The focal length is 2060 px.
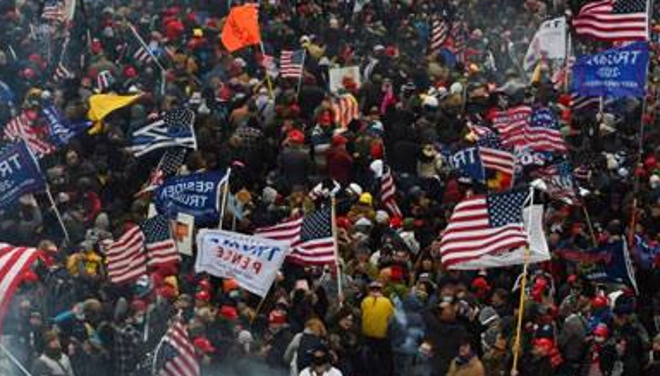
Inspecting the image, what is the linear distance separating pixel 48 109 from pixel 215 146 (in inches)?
82.9

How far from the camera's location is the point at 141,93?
92.6 feet

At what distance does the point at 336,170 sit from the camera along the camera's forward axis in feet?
82.7

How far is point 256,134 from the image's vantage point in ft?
84.1

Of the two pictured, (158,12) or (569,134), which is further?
(158,12)

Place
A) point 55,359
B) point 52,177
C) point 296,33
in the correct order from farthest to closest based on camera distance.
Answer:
point 296,33, point 52,177, point 55,359

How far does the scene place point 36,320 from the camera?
20088 mm

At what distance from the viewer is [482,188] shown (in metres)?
24.8

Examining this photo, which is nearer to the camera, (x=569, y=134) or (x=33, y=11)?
(x=569, y=134)

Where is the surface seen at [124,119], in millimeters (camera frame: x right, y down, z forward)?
(-2695, -901, 27214)

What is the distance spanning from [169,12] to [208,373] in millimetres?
14454

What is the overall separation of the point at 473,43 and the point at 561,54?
12.9ft

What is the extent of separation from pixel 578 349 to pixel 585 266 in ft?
8.39

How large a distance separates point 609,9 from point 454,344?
747cm

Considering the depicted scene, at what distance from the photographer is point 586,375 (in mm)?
19612

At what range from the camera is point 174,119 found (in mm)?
25144

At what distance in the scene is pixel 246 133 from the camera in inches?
1008

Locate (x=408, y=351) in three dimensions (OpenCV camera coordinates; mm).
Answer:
(795, 1661, 20971)

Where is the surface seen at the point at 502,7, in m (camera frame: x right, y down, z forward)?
(3.01, -3.14, 35.98)

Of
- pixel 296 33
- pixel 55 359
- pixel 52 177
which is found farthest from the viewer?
pixel 296 33

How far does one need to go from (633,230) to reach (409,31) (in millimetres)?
10664

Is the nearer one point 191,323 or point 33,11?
point 191,323

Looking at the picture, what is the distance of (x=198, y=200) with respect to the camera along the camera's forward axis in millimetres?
22876
